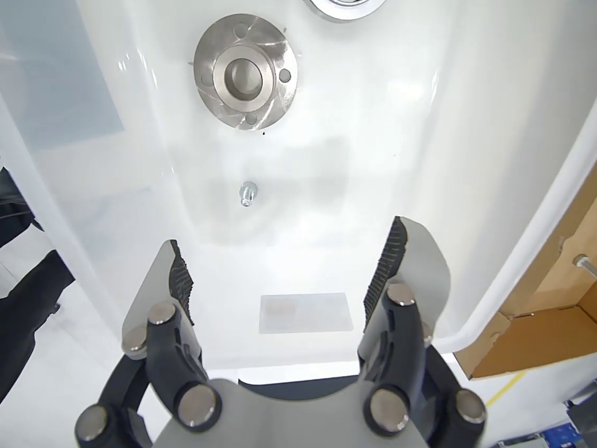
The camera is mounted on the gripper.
depth of the small silver bolt at x=248, y=194 (millimeters): 174
the round metal flange at x=211, y=66 est. width (millimeters): 55
distance the round metal flange at x=211, y=66 to the small silver bolt at x=248, y=194 (millimeters): 76
